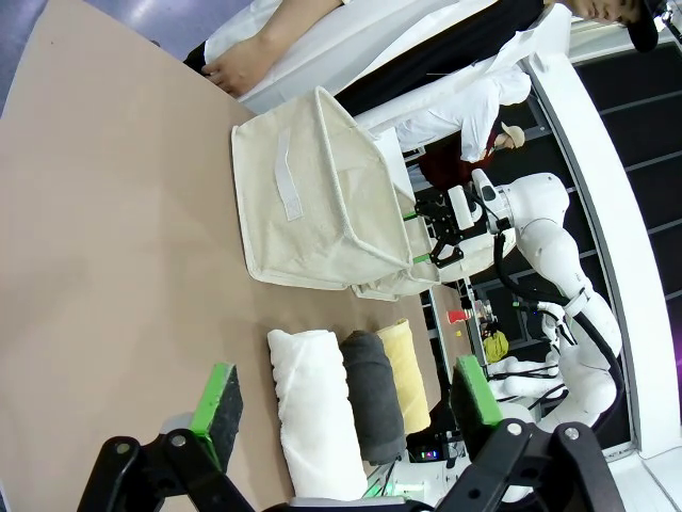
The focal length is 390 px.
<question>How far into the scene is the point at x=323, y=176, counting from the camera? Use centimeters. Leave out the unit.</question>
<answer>42.0</answer>
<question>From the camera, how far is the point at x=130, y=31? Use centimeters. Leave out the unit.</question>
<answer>33.8</answer>
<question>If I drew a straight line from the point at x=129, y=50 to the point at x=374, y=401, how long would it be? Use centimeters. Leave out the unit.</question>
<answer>56.1</answer>
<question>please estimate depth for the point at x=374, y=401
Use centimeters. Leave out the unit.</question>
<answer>54.3</answer>
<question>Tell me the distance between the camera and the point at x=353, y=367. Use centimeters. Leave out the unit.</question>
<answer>55.6</answer>
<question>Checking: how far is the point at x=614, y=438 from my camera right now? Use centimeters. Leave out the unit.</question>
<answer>292.6</answer>
